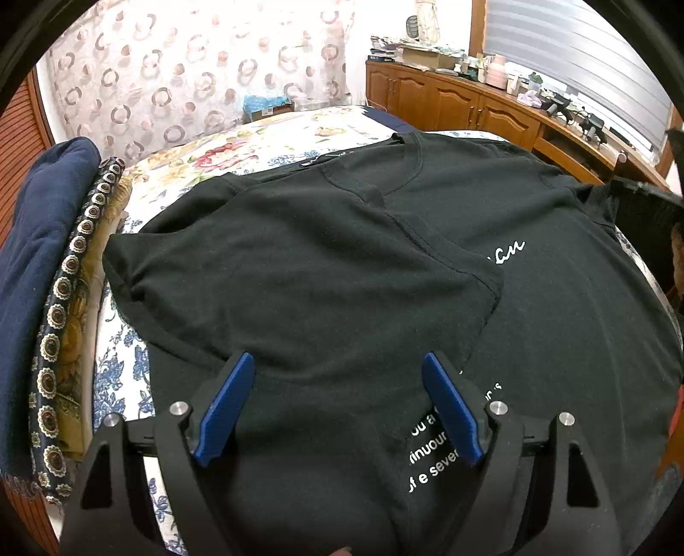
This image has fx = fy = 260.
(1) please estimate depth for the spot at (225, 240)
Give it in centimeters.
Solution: 16.1cm
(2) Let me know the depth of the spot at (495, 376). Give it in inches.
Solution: 4.4in
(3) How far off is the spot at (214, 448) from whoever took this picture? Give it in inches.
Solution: 2.5in
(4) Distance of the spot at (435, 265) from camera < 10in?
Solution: yes
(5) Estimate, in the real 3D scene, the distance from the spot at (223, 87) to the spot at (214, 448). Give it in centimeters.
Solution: 200.9cm
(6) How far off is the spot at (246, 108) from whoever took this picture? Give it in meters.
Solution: 1.463m
